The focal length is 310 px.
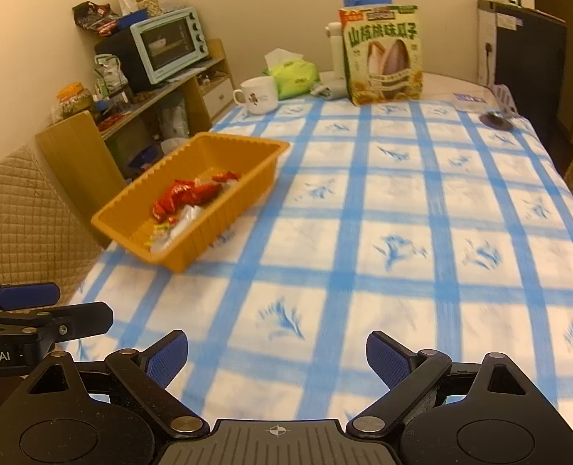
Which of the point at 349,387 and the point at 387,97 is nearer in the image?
the point at 349,387

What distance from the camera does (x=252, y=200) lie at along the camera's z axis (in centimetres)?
46.3

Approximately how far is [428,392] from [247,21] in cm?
158.7

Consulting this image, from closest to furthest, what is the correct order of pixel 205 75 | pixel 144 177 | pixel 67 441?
pixel 67 441 < pixel 144 177 < pixel 205 75

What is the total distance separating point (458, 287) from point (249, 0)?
146.2 centimetres

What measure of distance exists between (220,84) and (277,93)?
2.539 feet

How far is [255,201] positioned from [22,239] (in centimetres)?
82.1

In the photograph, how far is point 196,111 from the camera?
1319 millimetres

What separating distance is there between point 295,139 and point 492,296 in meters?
0.457

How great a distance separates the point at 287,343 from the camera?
0.962 feet

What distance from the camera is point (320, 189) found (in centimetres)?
46.6

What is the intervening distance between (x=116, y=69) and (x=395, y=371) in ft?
4.520

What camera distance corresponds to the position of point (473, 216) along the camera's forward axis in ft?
1.222

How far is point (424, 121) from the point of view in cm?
58.9

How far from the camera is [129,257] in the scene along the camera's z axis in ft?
1.435

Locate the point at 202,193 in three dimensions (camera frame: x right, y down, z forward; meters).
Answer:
(-0.130, -0.062, 0.474)

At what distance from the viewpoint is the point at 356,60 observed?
0.602 meters

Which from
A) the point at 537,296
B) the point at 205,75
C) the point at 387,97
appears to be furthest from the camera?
the point at 205,75

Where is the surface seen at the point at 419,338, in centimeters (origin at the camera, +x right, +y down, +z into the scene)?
(13.1, 10.0, 26.9)

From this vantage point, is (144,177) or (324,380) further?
(144,177)

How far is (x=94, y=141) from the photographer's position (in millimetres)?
811

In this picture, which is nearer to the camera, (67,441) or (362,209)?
(67,441)

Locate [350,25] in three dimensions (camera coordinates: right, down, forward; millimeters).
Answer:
(137, -443, 544)
